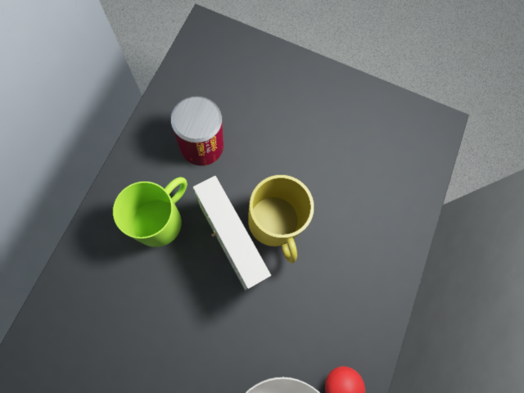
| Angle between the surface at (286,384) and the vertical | 36 deg |
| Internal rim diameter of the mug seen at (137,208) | 8 centimetres |
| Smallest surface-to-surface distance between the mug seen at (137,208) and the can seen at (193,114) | 4 centimetres |
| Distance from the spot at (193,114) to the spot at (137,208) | 18 centimetres |
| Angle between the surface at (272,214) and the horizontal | 0 deg |
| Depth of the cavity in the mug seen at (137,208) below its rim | 10 centimetres |
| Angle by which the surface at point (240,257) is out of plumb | 90 deg |
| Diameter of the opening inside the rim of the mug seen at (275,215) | 8 centimetres |
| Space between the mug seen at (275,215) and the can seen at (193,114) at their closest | 10 centimetres |
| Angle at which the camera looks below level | 75 deg |
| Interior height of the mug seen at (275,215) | 10 centimetres |
